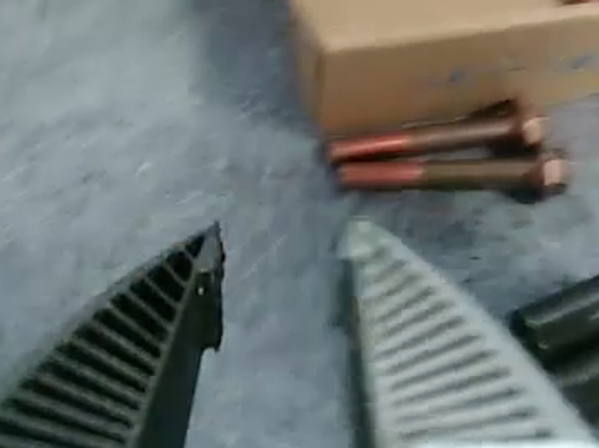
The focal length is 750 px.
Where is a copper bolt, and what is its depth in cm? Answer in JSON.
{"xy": [522, 126], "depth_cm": 25.6}
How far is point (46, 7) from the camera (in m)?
0.31
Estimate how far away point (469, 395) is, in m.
0.09
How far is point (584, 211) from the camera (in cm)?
25.5
